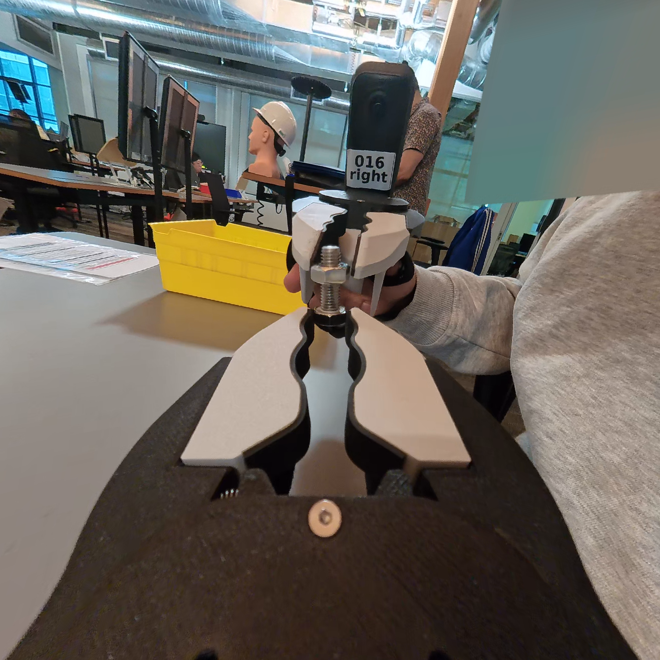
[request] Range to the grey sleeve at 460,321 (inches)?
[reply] 11.5 in
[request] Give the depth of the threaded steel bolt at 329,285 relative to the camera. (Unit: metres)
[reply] 0.128 m
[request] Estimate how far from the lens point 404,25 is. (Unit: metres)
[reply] 3.118 m
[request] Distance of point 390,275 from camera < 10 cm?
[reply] No
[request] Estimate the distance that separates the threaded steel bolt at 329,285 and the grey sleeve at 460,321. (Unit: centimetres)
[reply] 21.4 cm
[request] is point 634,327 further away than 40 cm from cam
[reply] No
